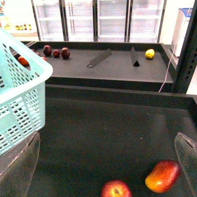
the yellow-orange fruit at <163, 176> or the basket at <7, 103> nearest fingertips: basket
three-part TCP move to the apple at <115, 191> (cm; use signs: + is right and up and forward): (4.4, -32.3, 16.1)
